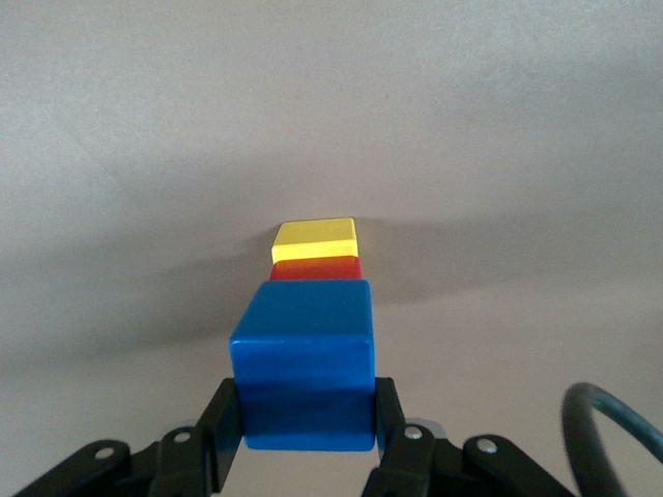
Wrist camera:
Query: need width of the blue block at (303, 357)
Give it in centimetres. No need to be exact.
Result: Just about 5 cm.
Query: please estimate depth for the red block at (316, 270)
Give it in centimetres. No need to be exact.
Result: Somewhere near 22 cm.
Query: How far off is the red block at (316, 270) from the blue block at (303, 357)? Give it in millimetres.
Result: It comes to 85 mm.
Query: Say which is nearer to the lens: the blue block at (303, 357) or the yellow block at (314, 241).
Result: The nearer one is the blue block.
